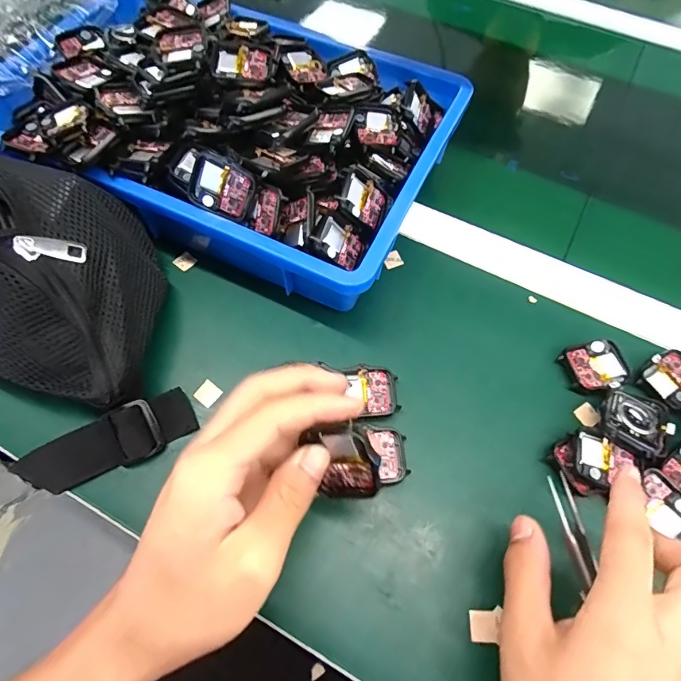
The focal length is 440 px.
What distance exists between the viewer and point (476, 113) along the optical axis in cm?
102.0

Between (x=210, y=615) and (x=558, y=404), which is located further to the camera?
(x=558, y=404)

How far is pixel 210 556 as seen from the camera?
18.5 cm

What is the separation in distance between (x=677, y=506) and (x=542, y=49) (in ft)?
3.841

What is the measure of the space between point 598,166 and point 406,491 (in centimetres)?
244.6

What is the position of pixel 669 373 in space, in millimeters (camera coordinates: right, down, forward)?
(243, 24, 324)

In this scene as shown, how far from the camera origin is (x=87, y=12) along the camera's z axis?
0.406 meters

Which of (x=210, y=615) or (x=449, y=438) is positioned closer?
(x=210, y=615)

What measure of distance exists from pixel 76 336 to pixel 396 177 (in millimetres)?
249

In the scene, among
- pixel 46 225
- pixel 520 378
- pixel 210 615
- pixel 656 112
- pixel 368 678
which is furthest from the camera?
pixel 656 112

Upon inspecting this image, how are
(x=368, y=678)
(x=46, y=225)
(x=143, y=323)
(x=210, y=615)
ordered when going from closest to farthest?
(x=210, y=615) → (x=368, y=678) → (x=46, y=225) → (x=143, y=323)

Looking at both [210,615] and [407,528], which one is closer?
[210,615]

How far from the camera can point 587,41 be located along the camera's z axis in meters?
1.021

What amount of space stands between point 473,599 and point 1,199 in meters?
0.369

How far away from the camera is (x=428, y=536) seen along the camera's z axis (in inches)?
10.92

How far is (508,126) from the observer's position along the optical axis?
3.352ft

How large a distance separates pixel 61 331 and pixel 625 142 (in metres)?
2.559

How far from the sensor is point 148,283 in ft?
1.046

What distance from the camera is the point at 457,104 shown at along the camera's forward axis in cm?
37.6

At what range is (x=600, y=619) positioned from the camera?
19.7 cm

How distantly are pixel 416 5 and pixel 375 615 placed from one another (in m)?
1.211

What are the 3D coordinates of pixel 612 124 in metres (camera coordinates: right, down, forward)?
(1.333, -1.058, 2.139)

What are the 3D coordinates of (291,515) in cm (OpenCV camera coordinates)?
(-2.3, 8.2, 20.6)
